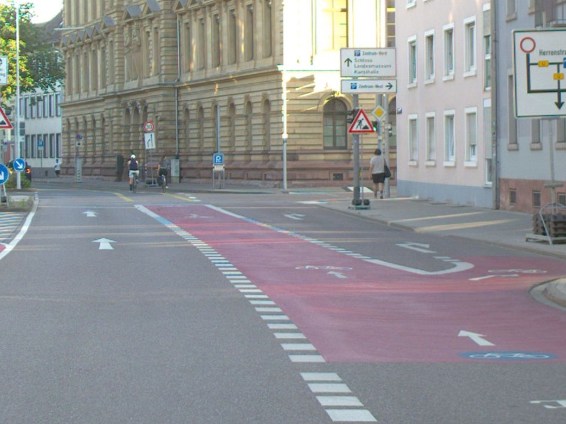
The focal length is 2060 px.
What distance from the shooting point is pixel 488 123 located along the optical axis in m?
60.8

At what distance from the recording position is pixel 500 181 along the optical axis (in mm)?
58728

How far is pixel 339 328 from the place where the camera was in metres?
18.4

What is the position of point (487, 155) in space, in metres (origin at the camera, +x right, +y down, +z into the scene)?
(6.01, -1.65, 60.83)

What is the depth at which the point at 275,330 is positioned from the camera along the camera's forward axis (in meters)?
18.1

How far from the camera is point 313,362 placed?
50.1 ft

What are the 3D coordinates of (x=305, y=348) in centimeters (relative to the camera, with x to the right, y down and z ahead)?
(17, 108, 1634)

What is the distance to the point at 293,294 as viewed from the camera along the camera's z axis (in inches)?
904

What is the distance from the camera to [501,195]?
58575mm

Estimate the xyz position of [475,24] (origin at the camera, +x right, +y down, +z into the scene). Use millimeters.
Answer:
(5767, -5592, 62035)

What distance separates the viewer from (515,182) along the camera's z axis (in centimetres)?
5635

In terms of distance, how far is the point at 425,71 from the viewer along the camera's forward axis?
2775 inches
